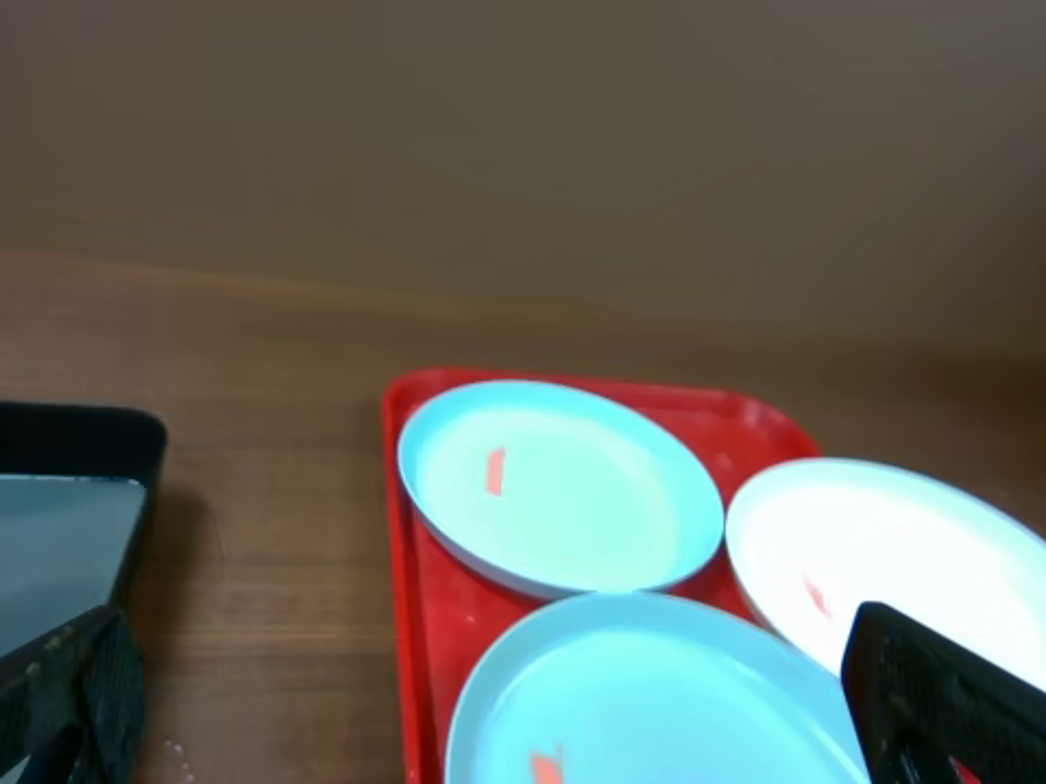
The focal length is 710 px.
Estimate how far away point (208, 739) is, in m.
0.256
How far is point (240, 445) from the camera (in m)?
0.402
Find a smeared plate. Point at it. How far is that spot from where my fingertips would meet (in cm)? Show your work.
Where the fingertips would meet: at (485, 644), depth ≈ 9.5 cm
Smeared plate: at (567, 499), depth ≈ 40.8 cm
Ahead = object depth - fingertip depth = 40.8 - 9.5 = 31.3 cm
Right of the fingertips ≈ 4.4 cm
Down from the fingertips ≈ 2.7 cm
Total distance = √(ahead² + right² + down²) = √(31.3² + 4.4² + 2.7²) = 31.7 cm
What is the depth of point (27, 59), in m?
0.492
